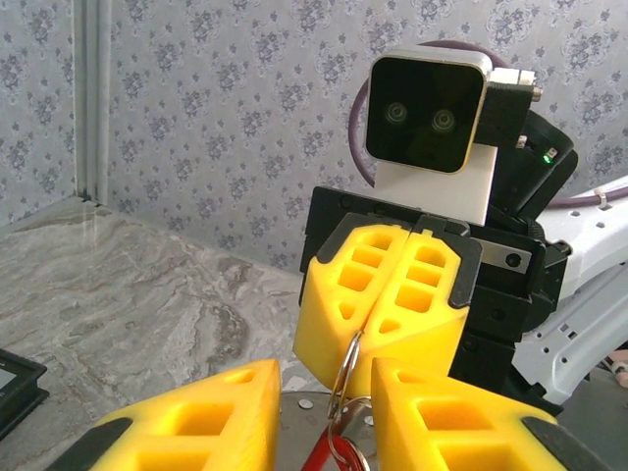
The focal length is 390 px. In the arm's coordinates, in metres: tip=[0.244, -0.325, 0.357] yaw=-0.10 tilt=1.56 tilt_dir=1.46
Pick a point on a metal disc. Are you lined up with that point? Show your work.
Metal disc: pixel (304, 422)
Going straight down, the gripper lands: below the image
Error right in the image ≈ 0.062 m
Error up in the image ≈ 0.241 m
Image right, in the arm's axes = (cos(yaw), sin(yaw)) = (cos(-0.10), sin(-0.10)) = (0.995, -0.100)
Image up, in the arm's axes = (-sin(yaw), cos(yaw)) = (0.100, 0.995)
Move = error right × image right + error up × image up = 0.062 × (0.995, -0.100) + 0.241 × (0.100, 0.995) = (0.086, 0.234) m
New position = tip + move = (0.244, -0.325) + (0.086, 0.234) = (0.330, -0.091) m
Length of the move = √(0.086² + 0.234²) = 0.249 m
Lined up (within 0.02 m)? 0.249 ≥ 0.02, so no
